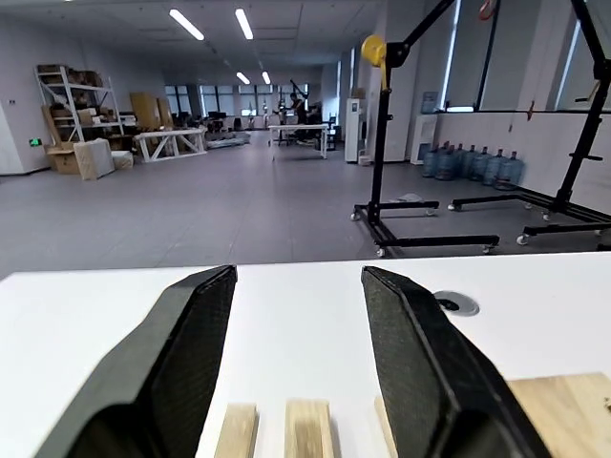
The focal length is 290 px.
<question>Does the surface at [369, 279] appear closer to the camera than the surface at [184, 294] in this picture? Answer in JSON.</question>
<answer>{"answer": false}</answer>
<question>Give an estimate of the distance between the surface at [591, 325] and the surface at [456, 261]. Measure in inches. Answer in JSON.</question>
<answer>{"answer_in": 7.5}</answer>
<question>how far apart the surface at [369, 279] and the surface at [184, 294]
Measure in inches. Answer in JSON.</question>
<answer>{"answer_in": 2.2}</answer>
